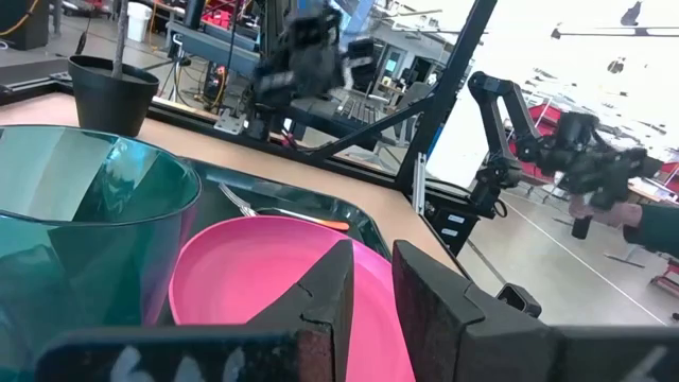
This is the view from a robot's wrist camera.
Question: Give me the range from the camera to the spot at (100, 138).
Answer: 17.5 cm

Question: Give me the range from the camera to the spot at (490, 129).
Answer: 98.9 cm

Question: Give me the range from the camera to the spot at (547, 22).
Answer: 442.6 cm

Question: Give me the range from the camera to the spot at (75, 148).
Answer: 17.0 cm

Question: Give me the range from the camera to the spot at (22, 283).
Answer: 11.4 cm

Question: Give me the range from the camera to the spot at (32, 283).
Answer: 11.5 cm

